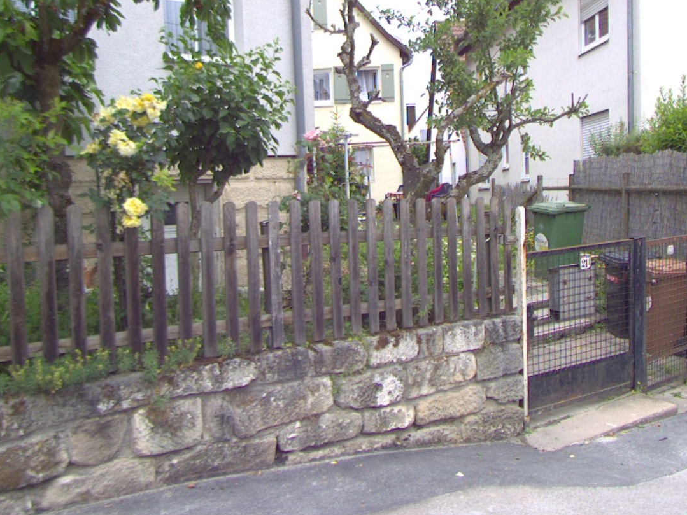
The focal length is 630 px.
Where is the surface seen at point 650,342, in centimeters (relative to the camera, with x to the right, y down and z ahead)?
(313, 83, 653)

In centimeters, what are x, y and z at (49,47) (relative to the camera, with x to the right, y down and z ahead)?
(-167, -115, 348)

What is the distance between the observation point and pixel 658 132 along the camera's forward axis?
27.7 ft

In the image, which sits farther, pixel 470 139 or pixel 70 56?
pixel 470 139

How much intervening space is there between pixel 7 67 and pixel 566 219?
723cm

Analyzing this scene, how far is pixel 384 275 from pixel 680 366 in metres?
3.53

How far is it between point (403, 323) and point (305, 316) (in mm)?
744

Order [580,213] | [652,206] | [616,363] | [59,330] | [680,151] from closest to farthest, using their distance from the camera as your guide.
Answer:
1. [59,330]
2. [616,363]
3. [680,151]
4. [652,206]
5. [580,213]

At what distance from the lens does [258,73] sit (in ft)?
15.9

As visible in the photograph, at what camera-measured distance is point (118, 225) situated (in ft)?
9.69

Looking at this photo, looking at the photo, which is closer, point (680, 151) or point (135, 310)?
point (135, 310)

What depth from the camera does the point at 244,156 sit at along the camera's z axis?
195 inches

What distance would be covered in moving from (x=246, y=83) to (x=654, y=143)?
615 cm

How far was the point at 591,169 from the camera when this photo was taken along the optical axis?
973 centimetres

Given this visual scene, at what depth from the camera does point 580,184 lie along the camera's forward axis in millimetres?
9990

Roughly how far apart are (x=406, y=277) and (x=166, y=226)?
1762 mm

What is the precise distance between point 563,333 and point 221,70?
15.5 ft

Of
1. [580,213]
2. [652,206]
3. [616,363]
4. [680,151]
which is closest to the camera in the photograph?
[616,363]

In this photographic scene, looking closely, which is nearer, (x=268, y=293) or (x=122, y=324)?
(x=122, y=324)

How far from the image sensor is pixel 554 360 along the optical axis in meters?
6.23

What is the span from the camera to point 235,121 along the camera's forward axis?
4.59 metres

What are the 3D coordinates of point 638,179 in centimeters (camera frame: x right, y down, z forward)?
(386, -98, 831)

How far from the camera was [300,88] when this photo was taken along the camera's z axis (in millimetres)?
7072
